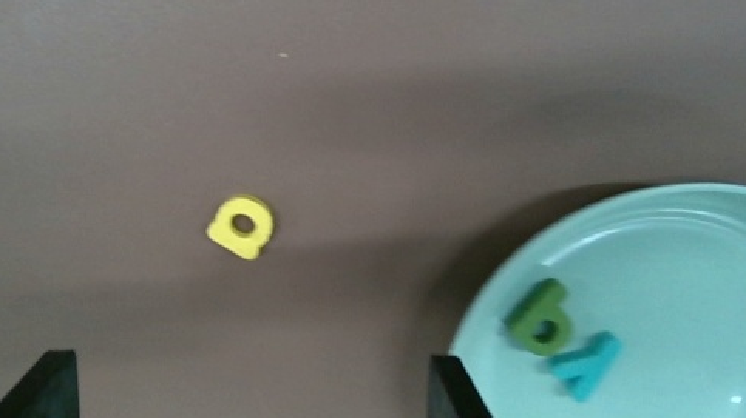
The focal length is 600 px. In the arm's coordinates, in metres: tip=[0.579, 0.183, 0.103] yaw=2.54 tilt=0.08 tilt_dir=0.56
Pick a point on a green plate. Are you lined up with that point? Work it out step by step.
Green plate: at (709, 287)
Where the gripper would land: (278, 238)
Offset right in the image: about 0.193 m
Offset up in the image: about -0.024 m
Image right, in the arm's axes = (cos(yaw), sin(yaw)) = (cos(2.54), sin(2.54)) = (-0.824, 0.566)
Image up, in the arm's axes = (-sin(yaw), cos(yaw)) = (-0.566, -0.824)
Move = offset right * image right + offset up * image up = 0.193 * (-0.824, 0.566) + (-0.024) * (-0.566, -0.824) = (-0.145, 0.129) m
Goal = tip + move = (0.579, 0.183) + (-0.145, 0.129) = (0.434, 0.312) m
Length of the move = sqrt((-0.145)^2 + 0.129^2) = 0.194 m
Lined up (within 0.02 m)? 0.194 >= 0.02, so no
